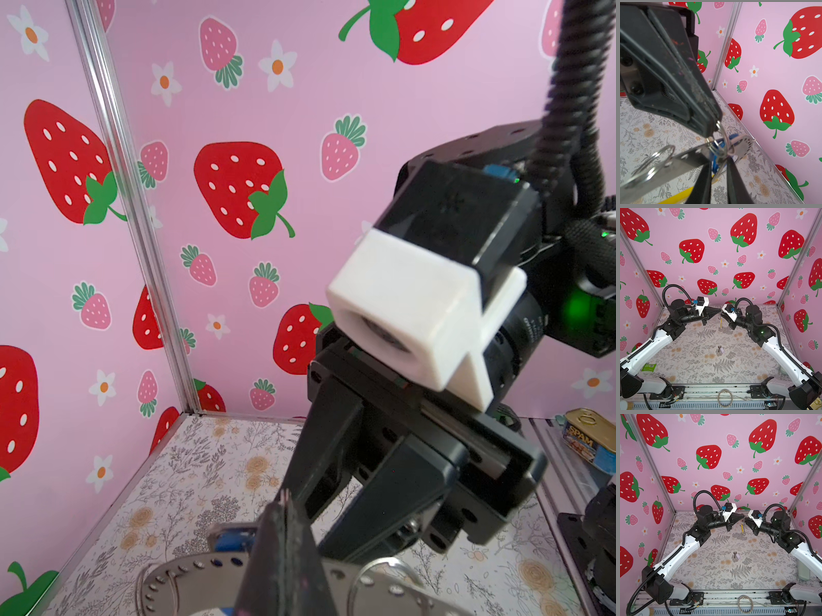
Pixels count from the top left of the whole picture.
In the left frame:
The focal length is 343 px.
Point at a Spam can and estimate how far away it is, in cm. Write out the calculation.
Pixel: (596, 441)
Edge pixels: (582, 457), (607, 419)
Apparent size = sqrt((607 - 582)**2 + (457 - 419)**2) = 45 px
Actual size ~ 7.6 cm
Distance from the camera = focal length * actual size / apparent size = 343 * 7.6 / 45 = 57.9 cm
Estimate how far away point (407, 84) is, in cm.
51.7
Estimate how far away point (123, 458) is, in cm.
70.1
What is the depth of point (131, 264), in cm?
73.0
